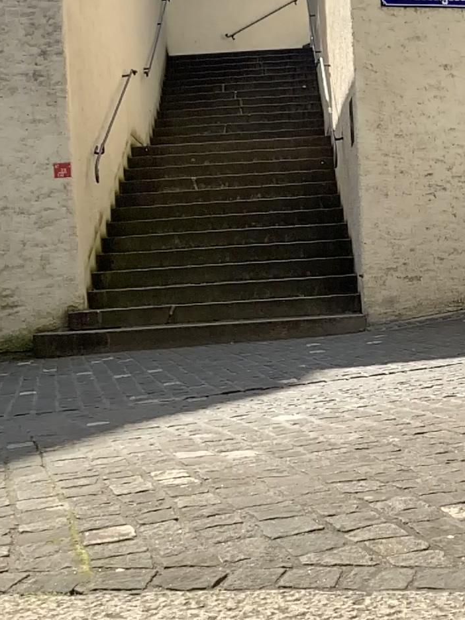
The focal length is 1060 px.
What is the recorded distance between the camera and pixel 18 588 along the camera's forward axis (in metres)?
1.69

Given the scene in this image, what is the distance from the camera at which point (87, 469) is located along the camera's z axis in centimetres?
261

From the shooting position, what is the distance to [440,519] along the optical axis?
1.89m

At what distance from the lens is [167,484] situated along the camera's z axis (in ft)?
7.77
